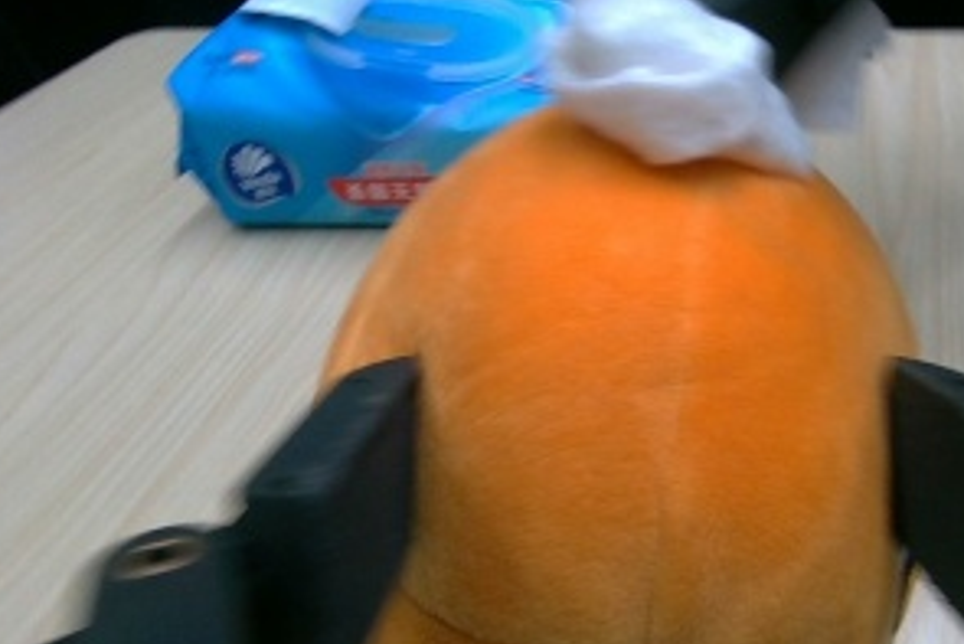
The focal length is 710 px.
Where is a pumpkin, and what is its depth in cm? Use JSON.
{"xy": [648, 315], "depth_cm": 8.2}
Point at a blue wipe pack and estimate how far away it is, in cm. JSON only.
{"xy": [334, 109], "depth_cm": 27.1}
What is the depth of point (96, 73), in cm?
47.8
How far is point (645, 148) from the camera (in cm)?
9.0
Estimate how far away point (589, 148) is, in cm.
9.4
